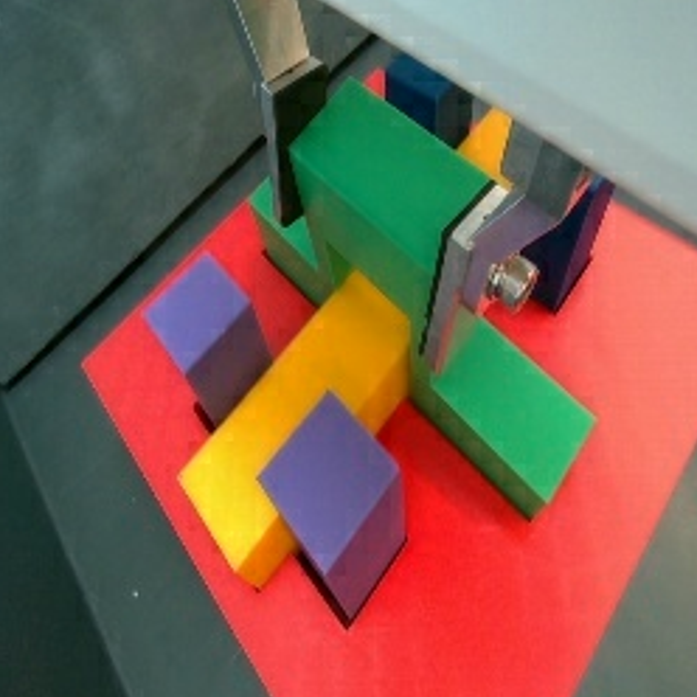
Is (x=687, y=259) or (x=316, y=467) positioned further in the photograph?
(x=687, y=259)

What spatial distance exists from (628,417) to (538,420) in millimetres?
42

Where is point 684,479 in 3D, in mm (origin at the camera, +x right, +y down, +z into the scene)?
(164, 48, 216)

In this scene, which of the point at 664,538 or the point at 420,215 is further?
the point at 664,538

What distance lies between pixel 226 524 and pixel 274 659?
0.137 feet

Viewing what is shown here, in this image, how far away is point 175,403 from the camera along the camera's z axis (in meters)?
0.207

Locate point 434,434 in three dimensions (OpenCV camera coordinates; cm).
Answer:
(3.6, 2.7, 18.6)

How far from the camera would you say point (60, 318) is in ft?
0.992

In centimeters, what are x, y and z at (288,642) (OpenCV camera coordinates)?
(-2.2, 8.1, 15.9)

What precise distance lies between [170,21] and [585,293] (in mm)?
319

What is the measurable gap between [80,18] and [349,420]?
1.033 feet

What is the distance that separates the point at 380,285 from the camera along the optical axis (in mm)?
158

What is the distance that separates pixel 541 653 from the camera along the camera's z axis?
0.486 ft

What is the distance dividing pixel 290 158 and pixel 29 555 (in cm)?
20.4

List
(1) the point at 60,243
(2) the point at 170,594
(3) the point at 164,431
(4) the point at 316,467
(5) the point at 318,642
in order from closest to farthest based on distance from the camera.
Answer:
(4) the point at 316,467, (5) the point at 318,642, (3) the point at 164,431, (2) the point at 170,594, (1) the point at 60,243

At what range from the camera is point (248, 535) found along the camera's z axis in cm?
15.0

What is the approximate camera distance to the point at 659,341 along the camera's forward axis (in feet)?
0.623

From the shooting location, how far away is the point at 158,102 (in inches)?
12.82

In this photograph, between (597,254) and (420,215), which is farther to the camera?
(597,254)

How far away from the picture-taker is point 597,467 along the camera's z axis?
17.1 cm

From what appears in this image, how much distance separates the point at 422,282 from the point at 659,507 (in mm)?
113

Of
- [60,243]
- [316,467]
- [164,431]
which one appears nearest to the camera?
[316,467]

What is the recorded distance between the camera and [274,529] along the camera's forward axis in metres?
0.154
